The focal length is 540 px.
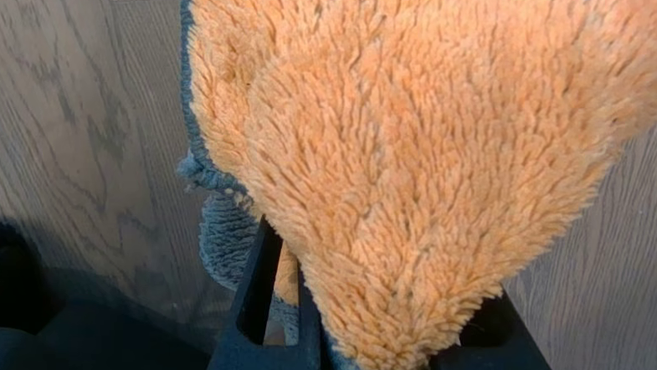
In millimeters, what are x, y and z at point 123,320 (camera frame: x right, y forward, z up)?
(-191, 489, -125)

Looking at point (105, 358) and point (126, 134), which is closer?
point (105, 358)

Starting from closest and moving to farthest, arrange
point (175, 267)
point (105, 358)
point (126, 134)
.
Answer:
point (105, 358) → point (126, 134) → point (175, 267)

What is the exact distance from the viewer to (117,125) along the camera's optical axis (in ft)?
1.54

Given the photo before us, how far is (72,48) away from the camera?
439mm

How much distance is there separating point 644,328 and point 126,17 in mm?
574

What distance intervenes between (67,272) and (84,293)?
2.9cm

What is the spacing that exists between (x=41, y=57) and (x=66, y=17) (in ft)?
0.14

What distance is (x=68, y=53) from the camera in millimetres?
441

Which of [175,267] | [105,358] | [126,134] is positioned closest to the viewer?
[105,358]

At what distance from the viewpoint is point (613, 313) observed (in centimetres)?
54.7

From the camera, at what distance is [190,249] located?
1.731 ft

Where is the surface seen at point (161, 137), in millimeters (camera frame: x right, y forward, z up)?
(-150, 475, 42)

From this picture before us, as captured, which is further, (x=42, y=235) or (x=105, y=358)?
(x=42, y=235)

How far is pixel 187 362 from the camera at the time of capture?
0.49m

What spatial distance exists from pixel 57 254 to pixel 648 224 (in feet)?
1.88

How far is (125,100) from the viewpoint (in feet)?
1.51

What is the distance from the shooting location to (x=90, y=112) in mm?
465

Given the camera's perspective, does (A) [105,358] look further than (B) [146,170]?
No

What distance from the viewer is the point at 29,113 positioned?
466mm

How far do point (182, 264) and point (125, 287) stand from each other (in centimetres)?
7.1

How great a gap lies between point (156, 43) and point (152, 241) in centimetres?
19.5

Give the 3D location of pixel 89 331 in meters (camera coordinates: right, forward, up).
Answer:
(-0.201, 0.441, -0.123)
